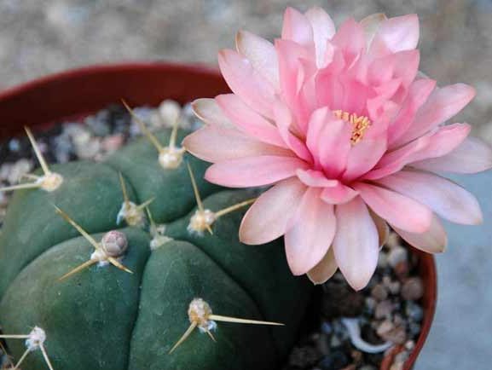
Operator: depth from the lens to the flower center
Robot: That's 0.26m.
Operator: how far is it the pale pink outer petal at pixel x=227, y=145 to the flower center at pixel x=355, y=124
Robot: Somewhere around 0.03m.
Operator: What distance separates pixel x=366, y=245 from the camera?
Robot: It's roughly 0.25m from the lens.
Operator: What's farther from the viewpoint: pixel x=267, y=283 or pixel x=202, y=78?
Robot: Pixel x=202, y=78 is deeper.
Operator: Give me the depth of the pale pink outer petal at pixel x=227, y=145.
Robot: It's 0.26m away.
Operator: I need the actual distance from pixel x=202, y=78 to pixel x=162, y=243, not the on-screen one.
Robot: Around 0.11m.
